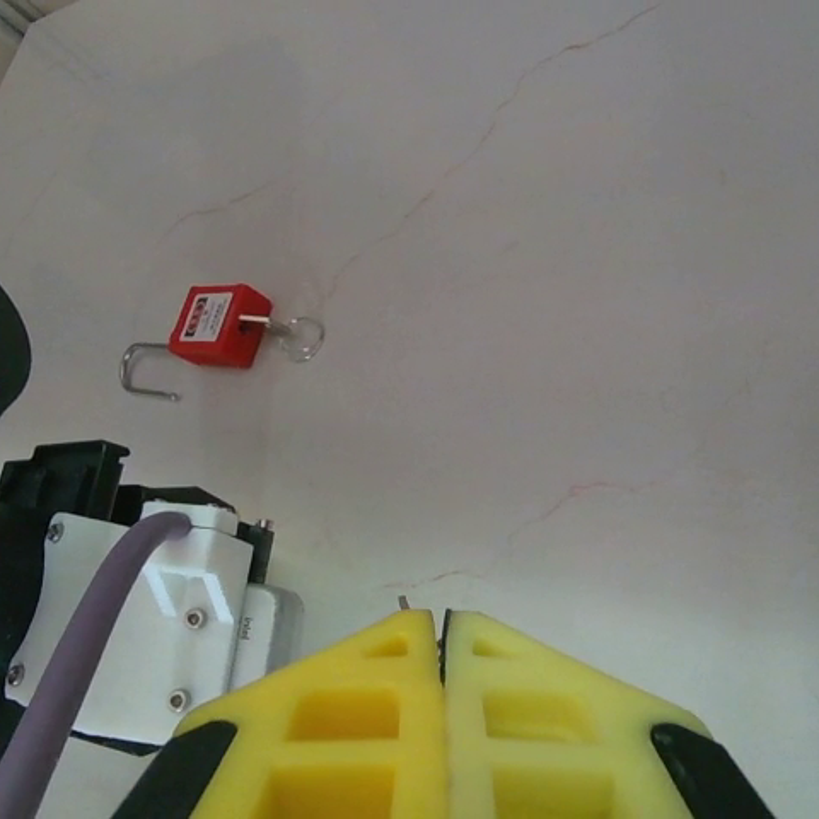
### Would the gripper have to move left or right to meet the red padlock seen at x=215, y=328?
Left

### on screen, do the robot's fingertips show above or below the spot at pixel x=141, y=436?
Below

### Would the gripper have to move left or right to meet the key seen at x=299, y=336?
Left

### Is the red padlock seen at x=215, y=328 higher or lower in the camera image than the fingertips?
Higher

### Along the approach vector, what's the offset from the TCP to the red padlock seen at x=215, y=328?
About 10 inches

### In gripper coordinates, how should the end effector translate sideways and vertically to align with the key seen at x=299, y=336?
Left 3 inches, then down 2 inches

